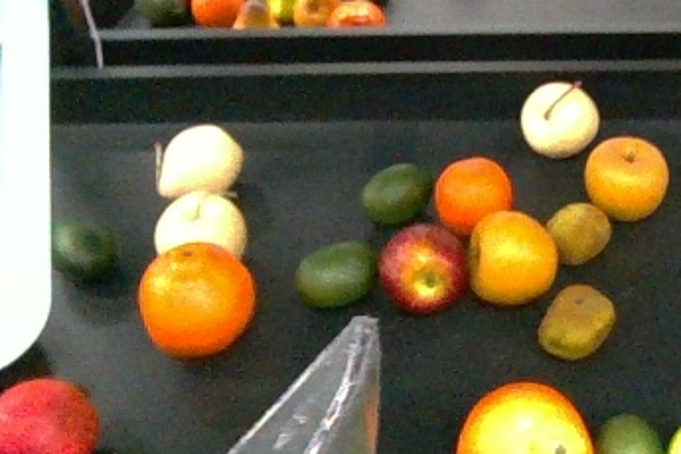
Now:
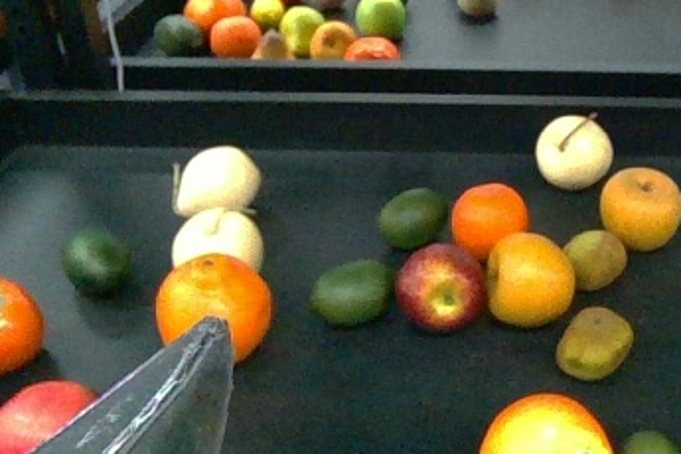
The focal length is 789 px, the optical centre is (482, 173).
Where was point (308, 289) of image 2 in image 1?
[292, 272]
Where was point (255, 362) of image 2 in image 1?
[236, 350]
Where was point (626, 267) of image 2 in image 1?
[610, 240]
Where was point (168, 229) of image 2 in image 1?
[152, 211]
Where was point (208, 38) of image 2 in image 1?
[189, 6]
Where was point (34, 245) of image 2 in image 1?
hidden
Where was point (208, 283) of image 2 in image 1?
[188, 274]
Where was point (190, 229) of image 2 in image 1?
[172, 215]
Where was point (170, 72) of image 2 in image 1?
[150, 45]
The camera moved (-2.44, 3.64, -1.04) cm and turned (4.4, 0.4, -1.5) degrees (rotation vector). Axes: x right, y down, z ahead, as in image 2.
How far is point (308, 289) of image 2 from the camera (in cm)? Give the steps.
In image 1: (292, 272)
Lens distortion: small
With the camera's turn undone = (292, 272) rotated by (-4.4, -0.4, 1.5) degrees = (280, 329)
Shift in y = 329 - 289 = 40 px
Pixels from centre = 329 - 173 = 156 px
Depth = (focal length · move down - pixels from centre · move ahead) / shift = (789 · 3.64 - 156 · (-1.04)) / 40 = (2871.96 - (-162.24)) / 40 = 3034.2 / 40 = 75.9 cm
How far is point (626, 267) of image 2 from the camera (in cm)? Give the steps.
In image 1: (610, 240)
Lens distortion: small
With the camera's turn undone = (610, 240) rotated by (-4.4, -0.4, 1.5) degrees = (603, 305)
Shift in y = 305 - 267 = 38 px
Pixels from centre = 305 - 173 = 132 px
Depth = (focal length · move down - pixels from centre · move ahead) / shift = (789 · 3.64 - 132 · (-1.04)) / 38 = (2871.96 - (-137.28)) / 38 = 3009.24 / 38 = 79.2 cm
